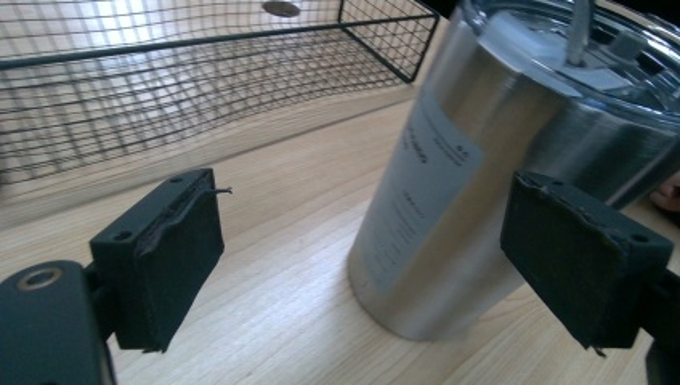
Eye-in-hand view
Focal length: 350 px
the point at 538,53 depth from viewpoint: 90mm
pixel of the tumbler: 489,175
